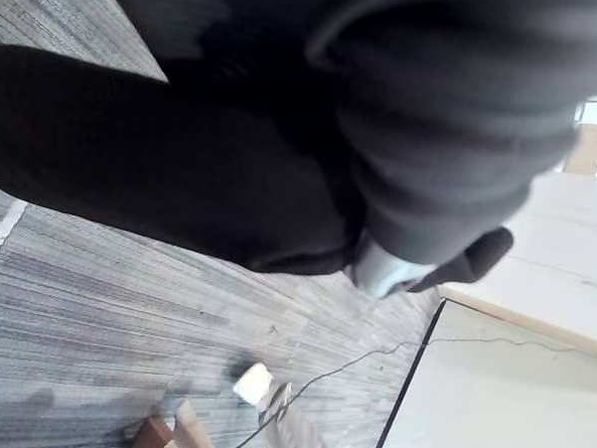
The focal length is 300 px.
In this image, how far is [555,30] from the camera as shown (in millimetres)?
39

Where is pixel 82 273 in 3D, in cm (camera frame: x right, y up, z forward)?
(-46.5, -10.8, 67.6)

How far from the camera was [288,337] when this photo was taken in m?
1.25

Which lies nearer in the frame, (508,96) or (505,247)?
(508,96)

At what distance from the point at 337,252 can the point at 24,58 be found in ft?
0.58

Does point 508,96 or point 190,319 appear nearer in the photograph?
point 508,96

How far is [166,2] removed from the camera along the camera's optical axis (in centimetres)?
11.4

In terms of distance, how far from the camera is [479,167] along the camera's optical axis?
54 millimetres

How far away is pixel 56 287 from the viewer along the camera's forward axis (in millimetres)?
649

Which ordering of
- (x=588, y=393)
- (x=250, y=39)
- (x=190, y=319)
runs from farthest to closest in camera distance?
(x=588, y=393), (x=190, y=319), (x=250, y=39)

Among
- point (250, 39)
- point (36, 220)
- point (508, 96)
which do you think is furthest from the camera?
point (36, 220)

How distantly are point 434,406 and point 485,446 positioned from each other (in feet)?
1.29

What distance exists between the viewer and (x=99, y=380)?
2.487ft

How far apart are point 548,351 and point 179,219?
2.86 meters

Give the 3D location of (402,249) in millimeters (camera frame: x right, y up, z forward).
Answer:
(26, -6, 75)

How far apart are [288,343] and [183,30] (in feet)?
4.18

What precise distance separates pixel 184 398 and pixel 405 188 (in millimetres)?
1100

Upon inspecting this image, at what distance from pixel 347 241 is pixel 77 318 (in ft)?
2.66

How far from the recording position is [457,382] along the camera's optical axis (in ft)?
7.58

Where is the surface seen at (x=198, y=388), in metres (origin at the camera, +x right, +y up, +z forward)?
(-0.319, -0.530, 0.975)

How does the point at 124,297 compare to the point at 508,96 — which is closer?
the point at 508,96

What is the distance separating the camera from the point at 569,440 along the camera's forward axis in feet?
6.01

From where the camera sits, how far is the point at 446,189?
5.9 cm
